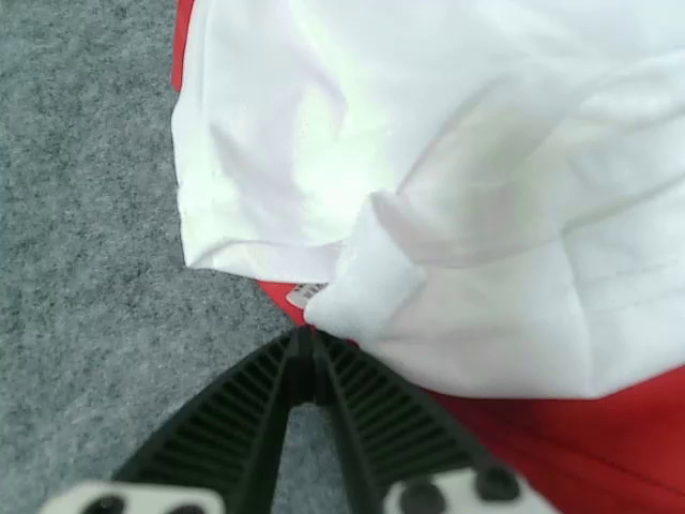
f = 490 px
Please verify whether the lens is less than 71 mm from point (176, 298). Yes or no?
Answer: no
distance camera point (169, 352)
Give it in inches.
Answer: 6 in
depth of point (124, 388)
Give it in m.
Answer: 0.15 m
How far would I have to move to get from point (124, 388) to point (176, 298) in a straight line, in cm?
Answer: 3 cm
